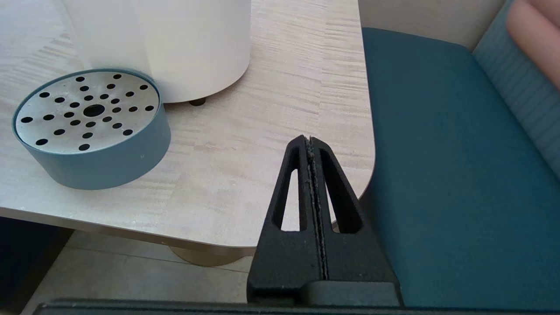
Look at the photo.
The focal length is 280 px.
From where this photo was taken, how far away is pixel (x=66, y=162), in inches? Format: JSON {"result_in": 8.9}
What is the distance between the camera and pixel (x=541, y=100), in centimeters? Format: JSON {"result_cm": 88.3}
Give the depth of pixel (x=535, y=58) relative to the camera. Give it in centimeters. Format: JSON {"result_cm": 91.2}
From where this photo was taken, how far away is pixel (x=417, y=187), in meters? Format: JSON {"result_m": 0.676}
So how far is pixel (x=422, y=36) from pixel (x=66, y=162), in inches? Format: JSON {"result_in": 54.3}
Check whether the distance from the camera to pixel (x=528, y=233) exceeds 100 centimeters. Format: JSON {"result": false}
